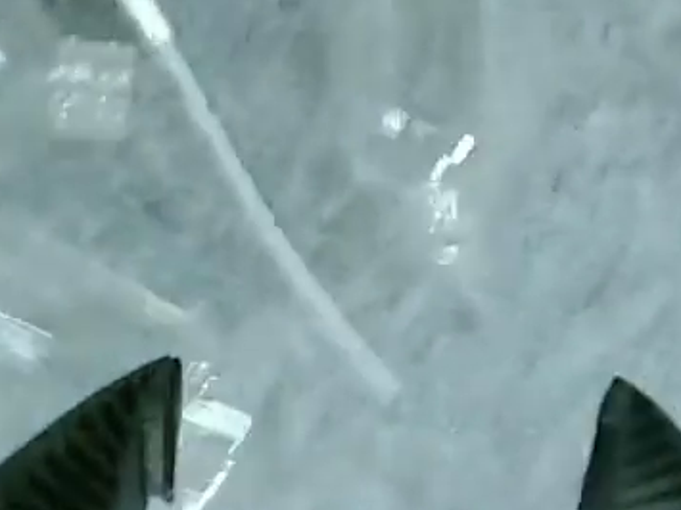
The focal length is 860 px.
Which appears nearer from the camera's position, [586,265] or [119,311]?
[119,311]

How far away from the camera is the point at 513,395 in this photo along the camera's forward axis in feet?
0.75

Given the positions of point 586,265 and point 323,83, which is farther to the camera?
point 586,265

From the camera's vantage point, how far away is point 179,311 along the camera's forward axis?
7.94 inches

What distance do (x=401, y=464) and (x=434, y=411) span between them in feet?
0.05

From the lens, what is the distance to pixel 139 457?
108mm

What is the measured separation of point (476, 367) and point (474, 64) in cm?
7.5

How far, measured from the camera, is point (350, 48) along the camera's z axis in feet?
0.64

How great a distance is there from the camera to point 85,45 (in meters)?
0.18

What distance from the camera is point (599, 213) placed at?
218mm

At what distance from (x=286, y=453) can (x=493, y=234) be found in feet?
0.24

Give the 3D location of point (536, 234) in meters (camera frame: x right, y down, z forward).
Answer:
(0.048, -0.005, 0.216)

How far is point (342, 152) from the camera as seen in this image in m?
0.20

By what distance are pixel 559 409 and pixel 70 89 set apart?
0.479 feet

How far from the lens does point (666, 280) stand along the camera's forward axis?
0.23 m

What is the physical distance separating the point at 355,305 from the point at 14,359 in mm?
81

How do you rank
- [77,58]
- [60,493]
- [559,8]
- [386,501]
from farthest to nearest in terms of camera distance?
[386,501] → [559,8] → [77,58] → [60,493]

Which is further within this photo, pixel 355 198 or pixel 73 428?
pixel 355 198

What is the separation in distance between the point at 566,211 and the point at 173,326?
3.91 inches

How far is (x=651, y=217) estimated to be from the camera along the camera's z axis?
22.2 cm

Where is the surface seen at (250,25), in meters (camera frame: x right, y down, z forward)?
(-0.020, -0.050, 0.187)

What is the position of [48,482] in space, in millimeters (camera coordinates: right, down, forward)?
(-33, 26, 97)

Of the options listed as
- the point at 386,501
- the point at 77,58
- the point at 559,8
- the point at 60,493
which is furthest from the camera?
the point at 386,501
